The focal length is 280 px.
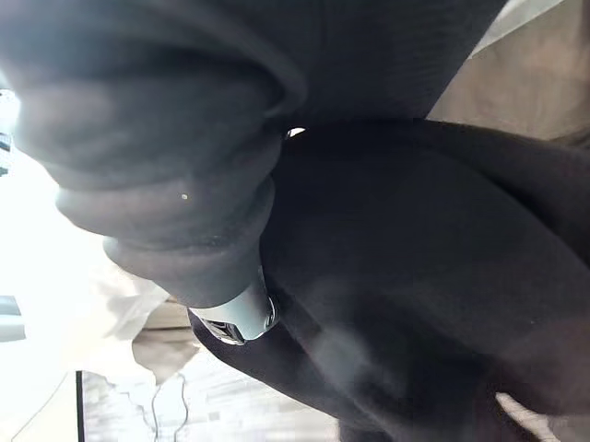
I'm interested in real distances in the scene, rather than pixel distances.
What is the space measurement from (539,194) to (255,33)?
89 mm

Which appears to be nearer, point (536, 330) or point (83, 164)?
point (83, 164)

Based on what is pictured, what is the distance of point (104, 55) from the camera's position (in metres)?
0.037

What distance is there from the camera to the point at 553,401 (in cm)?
8.0

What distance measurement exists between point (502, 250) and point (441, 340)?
3.2cm

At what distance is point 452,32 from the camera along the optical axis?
7.4cm

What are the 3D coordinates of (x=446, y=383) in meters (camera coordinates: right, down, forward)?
(0.048, 0.046, 0.085)

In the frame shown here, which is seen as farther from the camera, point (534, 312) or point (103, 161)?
point (534, 312)

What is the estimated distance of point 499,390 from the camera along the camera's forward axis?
87 mm

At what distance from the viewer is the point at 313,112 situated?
0.264 ft

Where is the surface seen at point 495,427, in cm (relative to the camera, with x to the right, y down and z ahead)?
(6.2, 5.8, 8.1)

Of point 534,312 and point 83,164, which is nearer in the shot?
point 83,164

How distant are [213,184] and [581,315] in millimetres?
103

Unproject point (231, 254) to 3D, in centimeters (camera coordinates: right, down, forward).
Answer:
(-1.3, 0.5, 6.6)

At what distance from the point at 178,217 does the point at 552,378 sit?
11.1 cm

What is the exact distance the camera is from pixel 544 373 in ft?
0.262

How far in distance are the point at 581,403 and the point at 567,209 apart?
0.058 m

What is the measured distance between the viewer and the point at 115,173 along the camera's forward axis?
1.88 inches

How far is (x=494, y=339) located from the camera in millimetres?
81

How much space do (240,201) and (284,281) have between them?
43mm

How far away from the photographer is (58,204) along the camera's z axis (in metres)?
0.051
